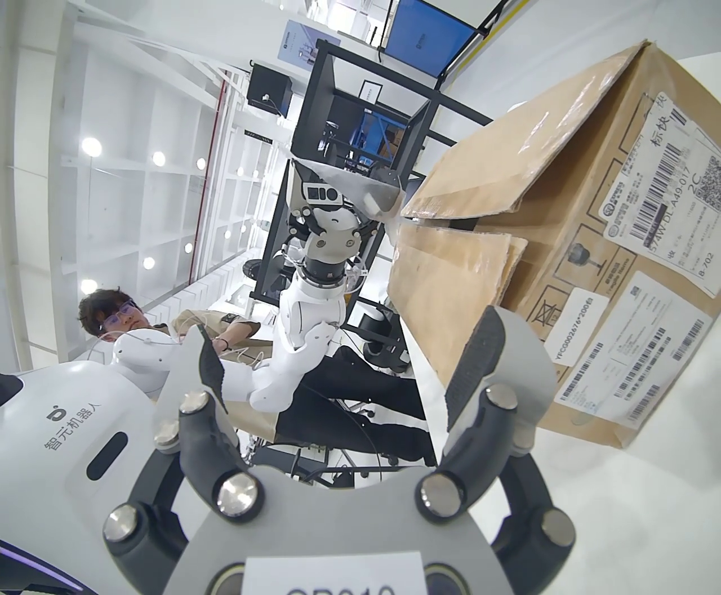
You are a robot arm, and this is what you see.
Operator: If I drew a straight line from the surface at (565, 480) to the surface at (591, 279), how long would it be?
A. 4.6 in
B. 8.2 in
C. 2.6 in
Robot: B.
Operator: In this photo, does the surface at (591, 279) lie less than 3 in from the point the shot was taken from?
A. No
B. Yes
Robot: A.
Operator: Depth estimate for the surface at (639, 473), please.
A. 7.4 in
B. 13.6 in
Robot: A.
Operator: What's the depth to the surface at (565, 480)?
A. 9.6 in
B. 18.5 in
Robot: A.
Operator: Who's closer to the camera, the surface at (101, 318) or the surface at (401, 528)?
A. the surface at (101, 318)
B. the surface at (401, 528)
Robot: B.
